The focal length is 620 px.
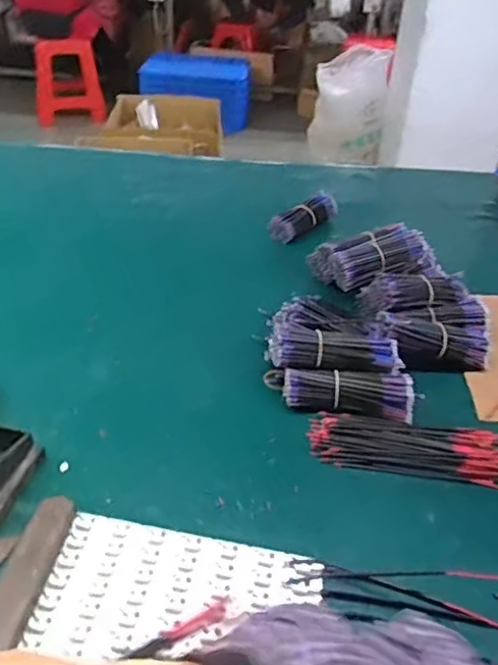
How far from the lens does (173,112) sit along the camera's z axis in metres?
2.134

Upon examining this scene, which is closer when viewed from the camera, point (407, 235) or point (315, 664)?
point (315, 664)

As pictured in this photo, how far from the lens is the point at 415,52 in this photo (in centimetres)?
199.1

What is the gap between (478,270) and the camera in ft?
3.807

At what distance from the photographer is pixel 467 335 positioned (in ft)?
2.605

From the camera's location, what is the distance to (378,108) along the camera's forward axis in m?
2.260

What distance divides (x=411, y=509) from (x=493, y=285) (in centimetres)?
63.1

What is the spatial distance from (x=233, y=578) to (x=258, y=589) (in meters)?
0.023

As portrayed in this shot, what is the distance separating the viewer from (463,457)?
690 mm

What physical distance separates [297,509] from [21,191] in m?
0.954

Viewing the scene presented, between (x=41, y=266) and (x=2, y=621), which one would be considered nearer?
(x=2, y=621)

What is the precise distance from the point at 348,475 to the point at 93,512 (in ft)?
0.864

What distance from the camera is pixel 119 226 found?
124.5 cm

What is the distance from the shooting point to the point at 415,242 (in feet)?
3.020

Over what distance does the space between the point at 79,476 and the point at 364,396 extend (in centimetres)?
32.7

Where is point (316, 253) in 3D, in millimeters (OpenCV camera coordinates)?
(100, -119, 923)

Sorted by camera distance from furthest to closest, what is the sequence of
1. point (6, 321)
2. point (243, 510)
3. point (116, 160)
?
point (6, 321)
point (116, 160)
point (243, 510)

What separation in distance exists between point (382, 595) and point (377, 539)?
2.83 inches

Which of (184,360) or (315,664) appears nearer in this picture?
(315,664)

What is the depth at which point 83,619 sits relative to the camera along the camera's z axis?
534mm

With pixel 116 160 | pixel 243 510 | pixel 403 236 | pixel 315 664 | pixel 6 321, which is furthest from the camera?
pixel 6 321

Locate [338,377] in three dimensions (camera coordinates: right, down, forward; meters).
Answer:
(0.105, 0.052, 0.734)

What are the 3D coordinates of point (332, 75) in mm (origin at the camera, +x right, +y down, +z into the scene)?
(316, -968, 2295)
